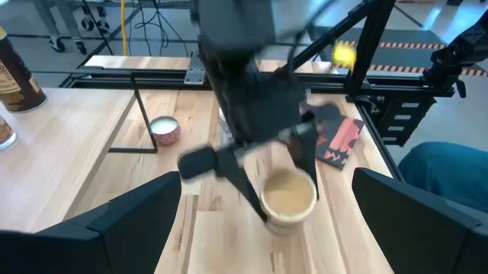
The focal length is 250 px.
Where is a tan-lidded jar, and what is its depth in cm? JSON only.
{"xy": [288, 191], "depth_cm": 26.5}
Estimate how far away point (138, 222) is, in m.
0.073
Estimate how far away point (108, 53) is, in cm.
231.3
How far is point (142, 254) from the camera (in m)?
0.076
